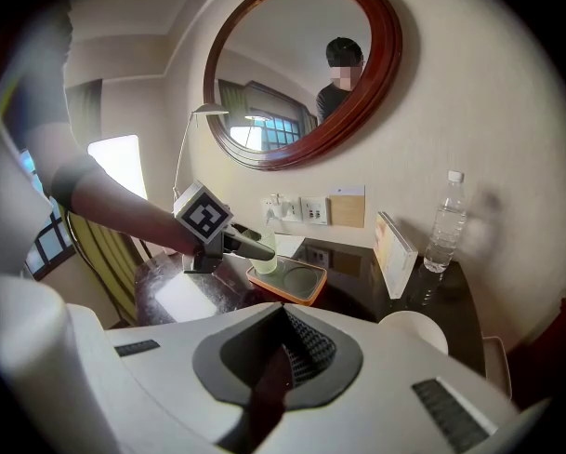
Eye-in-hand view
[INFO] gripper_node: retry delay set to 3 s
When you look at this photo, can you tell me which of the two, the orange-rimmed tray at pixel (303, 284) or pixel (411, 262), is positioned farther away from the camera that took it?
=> The orange-rimmed tray at pixel (303, 284).
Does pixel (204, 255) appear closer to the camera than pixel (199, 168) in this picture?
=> Yes.
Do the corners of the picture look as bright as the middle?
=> No, the corners are darkened, with black at the edges of the view.
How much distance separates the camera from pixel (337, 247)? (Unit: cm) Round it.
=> 40 cm.
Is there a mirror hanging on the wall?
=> Yes, a mirror is hanging on the wall.
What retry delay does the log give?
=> 3 s
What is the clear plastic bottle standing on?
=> The dark, glossy table.
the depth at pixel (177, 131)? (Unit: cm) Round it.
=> 79 cm.
